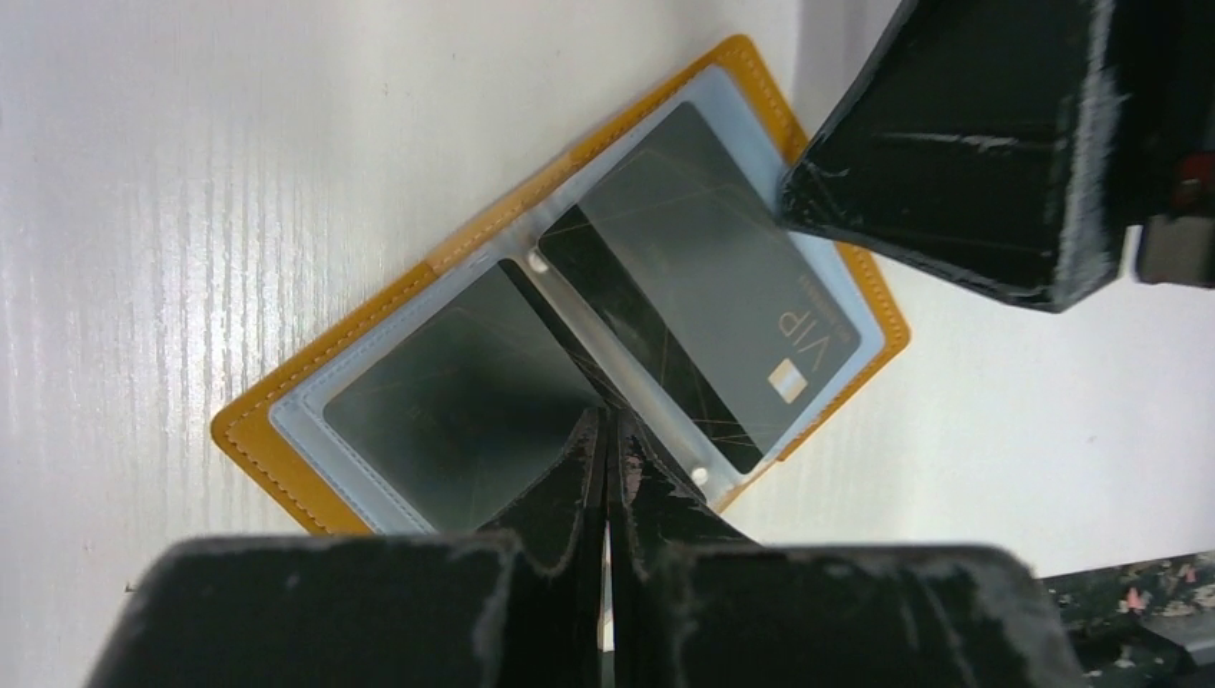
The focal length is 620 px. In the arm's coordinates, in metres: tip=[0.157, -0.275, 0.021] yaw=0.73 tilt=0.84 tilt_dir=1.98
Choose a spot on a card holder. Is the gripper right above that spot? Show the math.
Card holder: at (626, 293)
Spot straight below the gripper: (589, 410)
Error right in the picture ~ 0.007 m
Error up in the picture ~ 0.031 m
Picture right, in the arm's axes = (cos(yaw), sin(yaw)) = (cos(0.73), sin(0.73)) = (0.745, 0.667)
Picture up, in the arm's axes = (-sin(yaw), cos(yaw)) = (-0.667, 0.745)
Move = error right * picture right + error up * picture up = 0.007 * (0.745, 0.667) + 0.031 * (-0.667, 0.745) = (-0.015, 0.028) m
Goal = tip + move = (0.157, -0.275) + (-0.015, 0.028) = (0.142, -0.247) m
Distance to move = sqrt((-0.015)**2 + 0.028**2) = 0.032 m
Lined up (within 0.02 m)? 0.032 >= 0.02, so no
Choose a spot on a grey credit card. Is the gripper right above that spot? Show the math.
Grey credit card: at (715, 300)
Spot straight below the gripper: (589, 410)
Error right in the picture ~ 0.032 m
Error up in the picture ~ 0.028 m
Picture right, in the arm's axes = (cos(yaw), sin(yaw)) = (cos(0.73), sin(0.73)) = (0.745, 0.667)
Picture up, in the arm's axes = (-sin(yaw), cos(yaw)) = (-0.667, 0.745)
Move = error right * picture right + error up * picture up = 0.032 * (0.745, 0.667) + 0.028 * (-0.667, 0.745) = (0.005, 0.042) m
Goal = tip + move = (0.157, -0.275) + (0.005, 0.042) = (0.162, -0.233) m
Distance to move = sqrt(0.005**2 + 0.042**2) = 0.042 m
Lined up (within 0.02 m)? 0.042 >= 0.02, so no
